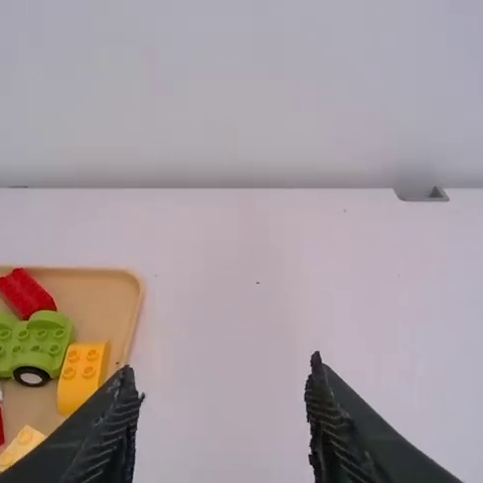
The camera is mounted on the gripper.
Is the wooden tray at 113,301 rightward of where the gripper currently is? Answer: no
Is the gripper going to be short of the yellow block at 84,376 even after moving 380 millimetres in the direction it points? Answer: no
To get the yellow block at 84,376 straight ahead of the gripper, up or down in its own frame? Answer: Move the gripper down.
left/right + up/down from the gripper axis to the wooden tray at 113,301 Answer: Go 10.2 centimetres to the left and 15.2 centimetres down.
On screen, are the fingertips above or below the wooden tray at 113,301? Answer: In the image, the fingertips are below the wooden tray at 113,301.
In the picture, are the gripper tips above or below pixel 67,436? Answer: The gripper tips appear above pixel 67,436 in the picture.
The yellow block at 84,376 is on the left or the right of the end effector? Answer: My answer: left.
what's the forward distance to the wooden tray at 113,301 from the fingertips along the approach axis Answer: I'd say 26.0 centimetres.
